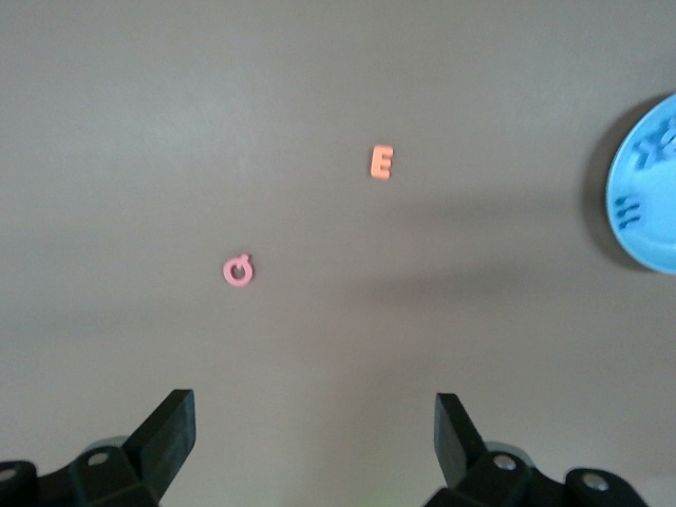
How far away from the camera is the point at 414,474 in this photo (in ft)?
1.764

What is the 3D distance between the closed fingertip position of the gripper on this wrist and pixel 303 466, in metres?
0.428

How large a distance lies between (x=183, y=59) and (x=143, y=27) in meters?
0.048

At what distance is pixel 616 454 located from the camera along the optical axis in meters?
0.532

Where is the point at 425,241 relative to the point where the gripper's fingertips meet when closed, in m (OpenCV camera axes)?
(0.105, -0.081, 0.301)

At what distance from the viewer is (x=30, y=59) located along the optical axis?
419 millimetres

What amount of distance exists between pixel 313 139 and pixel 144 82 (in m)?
0.186

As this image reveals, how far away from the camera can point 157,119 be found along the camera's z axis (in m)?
0.434

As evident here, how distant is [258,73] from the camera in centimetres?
42.3

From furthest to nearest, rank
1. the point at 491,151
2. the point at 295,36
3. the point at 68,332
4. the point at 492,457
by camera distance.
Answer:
the point at 68,332 > the point at 491,151 > the point at 295,36 > the point at 492,457

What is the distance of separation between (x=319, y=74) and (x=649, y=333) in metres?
0.491

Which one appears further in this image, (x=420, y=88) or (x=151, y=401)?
(x=151, y=401)

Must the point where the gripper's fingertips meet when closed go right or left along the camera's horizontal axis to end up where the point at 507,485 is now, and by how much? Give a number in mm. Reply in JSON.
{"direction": "right", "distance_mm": 50}

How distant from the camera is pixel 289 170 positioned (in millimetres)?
447

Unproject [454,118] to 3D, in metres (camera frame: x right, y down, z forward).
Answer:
(0.121, -0.148, 0.435)

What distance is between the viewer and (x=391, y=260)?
470 millimetres

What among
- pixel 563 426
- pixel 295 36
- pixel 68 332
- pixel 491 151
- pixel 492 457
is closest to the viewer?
pixel 492 457

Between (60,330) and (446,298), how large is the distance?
464 millimetres

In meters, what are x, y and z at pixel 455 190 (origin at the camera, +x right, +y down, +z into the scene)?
(0.127, -0.075, 0.452)

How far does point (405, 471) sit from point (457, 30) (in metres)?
0.530

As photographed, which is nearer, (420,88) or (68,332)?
(420,88)

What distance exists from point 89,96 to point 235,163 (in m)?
0.165

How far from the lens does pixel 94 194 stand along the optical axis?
452 millimetres

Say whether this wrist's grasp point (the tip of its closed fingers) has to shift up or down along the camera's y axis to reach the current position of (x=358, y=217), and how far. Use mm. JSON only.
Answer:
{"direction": "up", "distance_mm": 108}

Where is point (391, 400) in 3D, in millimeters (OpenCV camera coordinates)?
(63, 179, 512)

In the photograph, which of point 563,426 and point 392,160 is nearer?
point 392,160

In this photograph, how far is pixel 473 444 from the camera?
11.5cm
